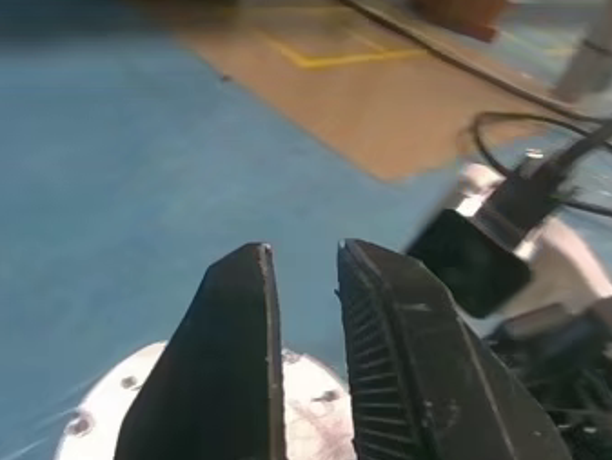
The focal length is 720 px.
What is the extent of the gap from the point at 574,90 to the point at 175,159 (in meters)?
0.58

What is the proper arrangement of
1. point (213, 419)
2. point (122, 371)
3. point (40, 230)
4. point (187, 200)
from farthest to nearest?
point (187, 200), point (40, 230), point (122, 371), point (213, 419)

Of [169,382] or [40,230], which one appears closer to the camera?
[169,382]

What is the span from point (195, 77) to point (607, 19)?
497 millimetres

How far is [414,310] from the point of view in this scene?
0.261 feet

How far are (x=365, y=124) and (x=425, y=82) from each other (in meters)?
0.17

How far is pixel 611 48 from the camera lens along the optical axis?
0.80 meters

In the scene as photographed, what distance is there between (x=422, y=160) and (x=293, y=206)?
15.8cm

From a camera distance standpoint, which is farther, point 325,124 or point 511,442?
point 325,124

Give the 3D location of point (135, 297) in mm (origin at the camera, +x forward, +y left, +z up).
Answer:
(305, 73, -29)

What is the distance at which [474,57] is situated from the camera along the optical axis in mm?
863

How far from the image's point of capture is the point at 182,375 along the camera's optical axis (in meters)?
0.07

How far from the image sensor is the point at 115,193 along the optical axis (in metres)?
0.37

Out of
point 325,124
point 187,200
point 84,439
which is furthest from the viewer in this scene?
point 325,124

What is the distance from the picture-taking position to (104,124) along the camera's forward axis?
42.9cm

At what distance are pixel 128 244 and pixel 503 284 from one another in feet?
0.56

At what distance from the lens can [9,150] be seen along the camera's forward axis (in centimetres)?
37.0

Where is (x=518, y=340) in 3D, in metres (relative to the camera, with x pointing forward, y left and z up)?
(0.262, -0.074, -0.039)

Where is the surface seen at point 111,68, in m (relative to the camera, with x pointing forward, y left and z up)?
(0.506, 0.141, 0.118)

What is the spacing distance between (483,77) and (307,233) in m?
0.48

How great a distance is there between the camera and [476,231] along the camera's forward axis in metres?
0.26

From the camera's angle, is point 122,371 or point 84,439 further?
point 122,371

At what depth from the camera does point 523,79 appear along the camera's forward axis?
85.0 centimetres
